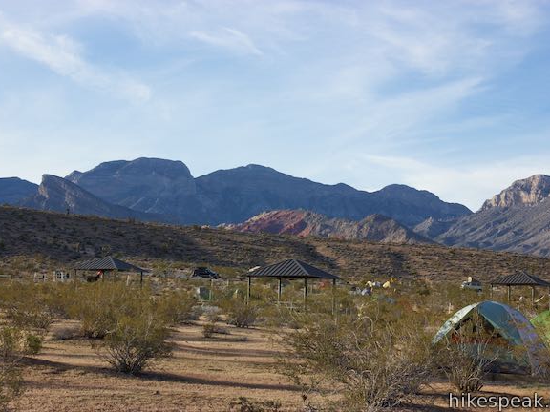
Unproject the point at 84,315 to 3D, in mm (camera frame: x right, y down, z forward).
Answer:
(-5095, 2927, 16969)

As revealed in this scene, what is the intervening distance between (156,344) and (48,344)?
5.46m

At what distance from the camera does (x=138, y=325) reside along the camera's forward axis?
40.3 ft

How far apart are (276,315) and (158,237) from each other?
4878cm

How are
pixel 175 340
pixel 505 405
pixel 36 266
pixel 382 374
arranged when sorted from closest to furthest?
pixel 382 374 < pixel 505 405 < pixel 175 340 < pixel 36 266

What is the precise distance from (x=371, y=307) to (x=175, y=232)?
5714 centimetres

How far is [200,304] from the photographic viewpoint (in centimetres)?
3064

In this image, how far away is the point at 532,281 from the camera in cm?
3343

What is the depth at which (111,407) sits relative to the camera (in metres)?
9.65

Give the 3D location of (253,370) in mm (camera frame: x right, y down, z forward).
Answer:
(-481, 3695, 14178)

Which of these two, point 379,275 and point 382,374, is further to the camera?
point 379,275

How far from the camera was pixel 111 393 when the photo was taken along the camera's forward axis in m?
10.7

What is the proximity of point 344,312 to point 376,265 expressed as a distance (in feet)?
176

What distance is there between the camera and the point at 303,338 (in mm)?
10112

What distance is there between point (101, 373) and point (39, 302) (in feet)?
27.1

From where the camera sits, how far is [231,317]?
25272mm

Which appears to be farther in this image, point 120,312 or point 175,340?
point 175,340

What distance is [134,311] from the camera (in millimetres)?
14250

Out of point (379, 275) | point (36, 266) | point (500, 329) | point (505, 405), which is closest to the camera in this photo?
point (505, 405)

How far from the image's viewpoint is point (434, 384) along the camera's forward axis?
12299 millimetres

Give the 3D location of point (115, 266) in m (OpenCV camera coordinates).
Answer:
(-7.30, 2.77, 28.95)

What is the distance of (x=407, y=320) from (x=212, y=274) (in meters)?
38.5

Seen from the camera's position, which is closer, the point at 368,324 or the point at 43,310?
the point at 368,324
